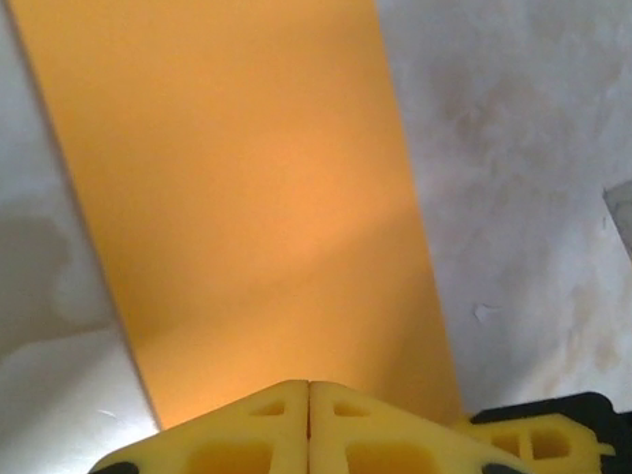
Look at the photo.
What distance is there between pixel column 118, row 409 and pixel column 189, row 463, in centimetres? No need to be exact. Leave out the unit. Answer: 5
Okay, pixel column 189, row 463 versus pixel column 498, row 108: which one's closer to the camera? Answer: pixel column 189, row 463
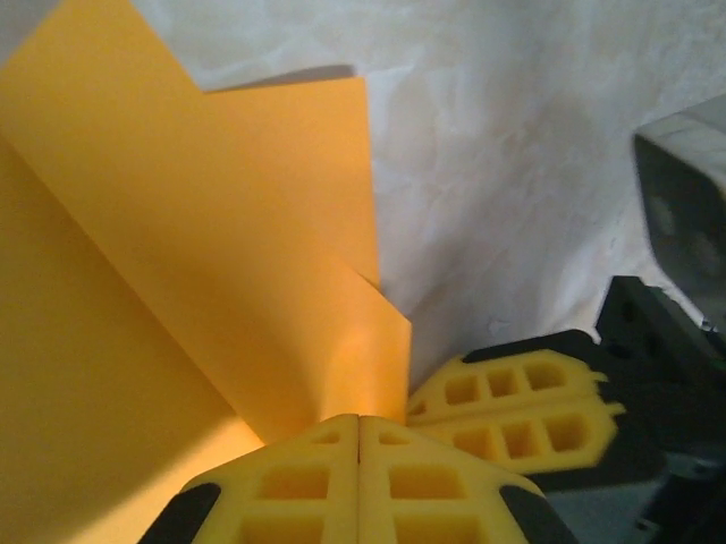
What distance is there between pixel column 51, row 156 and pixel column 675, row 309, in centimetres? No need to be exact. Leave out the unit. Answer: 16
Okay, pixel column 161, row 248 versus pixel column 539, row 273: which one's closer to the camera? Answer: pixel column 161, row 248
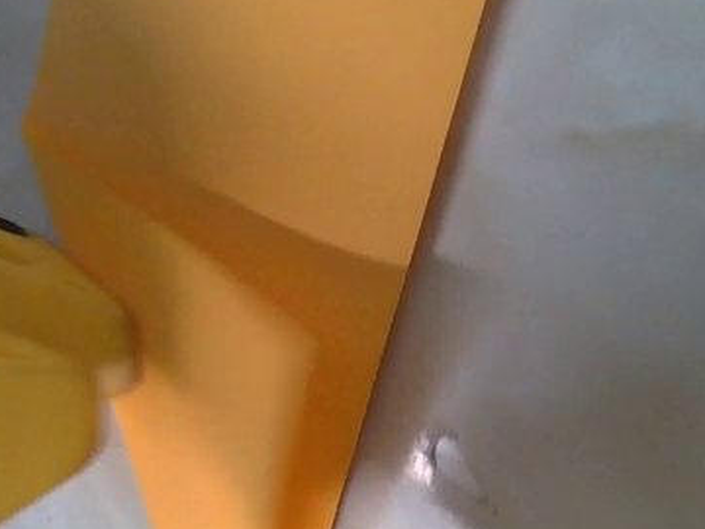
What distance is there between pixel column 224, row 175 and pixel column 169, row 79, in centimetres? No need to be exact. Leave out the unit. Answer: 2
Okay, pixel column 89, row 528 versus pixel column 224, row 175: which one's closer to the camera? Answer: pixel column 224, row 175
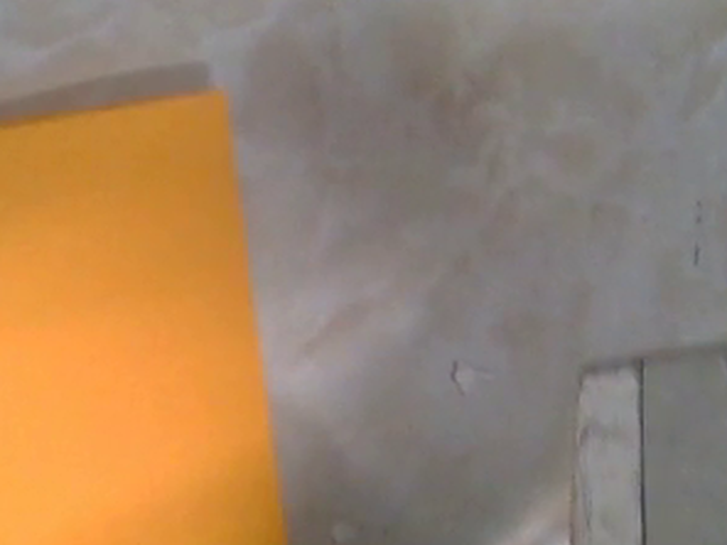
What distance is there between pixel column 684, row 18 and pixel column 652, row 246, in centimetres? No need to be exact. Leave out the unit. Answer: 7
Okay, pixel column 349, row 1 versus pixel column 605, row 511: which one's closer to the camera? Answer: pixel column 605, row 511
